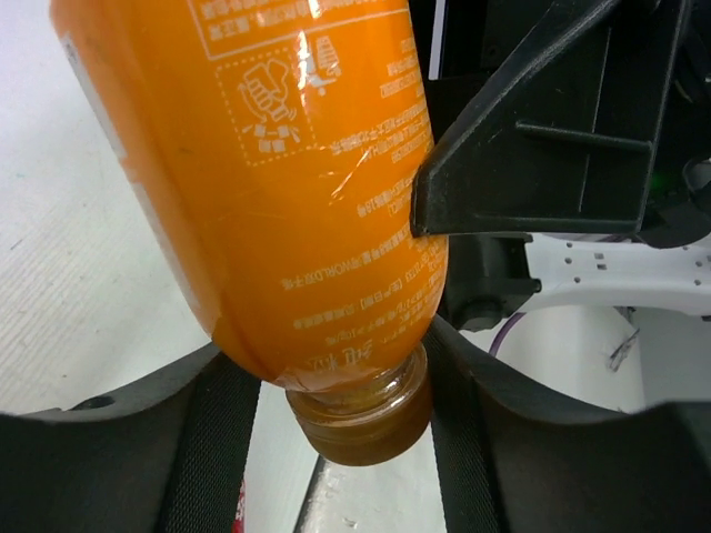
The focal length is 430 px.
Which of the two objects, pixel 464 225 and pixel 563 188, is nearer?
pixel 464 225

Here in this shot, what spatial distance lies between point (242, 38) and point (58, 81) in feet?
1.218

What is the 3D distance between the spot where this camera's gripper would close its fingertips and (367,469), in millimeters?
283

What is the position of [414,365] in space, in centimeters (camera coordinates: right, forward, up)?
(1.4, 11.5, -2.5)

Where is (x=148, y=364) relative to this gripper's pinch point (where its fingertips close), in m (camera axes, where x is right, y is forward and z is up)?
(-0.146, 0.161, -0.044)

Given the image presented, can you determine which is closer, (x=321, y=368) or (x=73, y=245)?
(x=321, y=368)

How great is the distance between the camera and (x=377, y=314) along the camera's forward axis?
0.085 meters

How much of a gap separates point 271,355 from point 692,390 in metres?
0.932

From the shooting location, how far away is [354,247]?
7.7cm

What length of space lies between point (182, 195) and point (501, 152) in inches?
2.64

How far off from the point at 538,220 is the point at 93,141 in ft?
1.167

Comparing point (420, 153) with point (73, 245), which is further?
point (73, 245)

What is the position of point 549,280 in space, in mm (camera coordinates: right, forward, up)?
(160, 371, -9)

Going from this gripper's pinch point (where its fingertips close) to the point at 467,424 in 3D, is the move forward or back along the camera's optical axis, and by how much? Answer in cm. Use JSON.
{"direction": "back", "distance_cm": 5.6}

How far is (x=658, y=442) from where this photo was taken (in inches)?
1.58

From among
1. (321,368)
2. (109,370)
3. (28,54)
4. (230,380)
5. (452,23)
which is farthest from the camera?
(28,54)

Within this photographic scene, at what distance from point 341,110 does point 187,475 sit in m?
0.071

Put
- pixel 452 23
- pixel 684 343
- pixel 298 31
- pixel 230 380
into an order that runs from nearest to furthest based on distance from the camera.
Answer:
pixel 298 31
pixel 230 380
pixel 452 23
pixel 684 343

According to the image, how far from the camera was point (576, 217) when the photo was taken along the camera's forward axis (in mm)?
118

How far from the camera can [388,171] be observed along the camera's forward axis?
7.8 centimetres

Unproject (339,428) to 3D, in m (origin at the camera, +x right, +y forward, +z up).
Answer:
(-0.006, 0.105, -0.038)

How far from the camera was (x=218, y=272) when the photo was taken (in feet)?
0.256

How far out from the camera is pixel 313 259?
2.98 inches

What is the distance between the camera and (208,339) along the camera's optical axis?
343 mm

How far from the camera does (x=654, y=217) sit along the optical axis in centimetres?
22.8

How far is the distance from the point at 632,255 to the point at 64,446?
437mm

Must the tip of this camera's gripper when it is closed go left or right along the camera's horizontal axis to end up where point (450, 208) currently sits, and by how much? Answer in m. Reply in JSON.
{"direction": "right", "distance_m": 0.026}
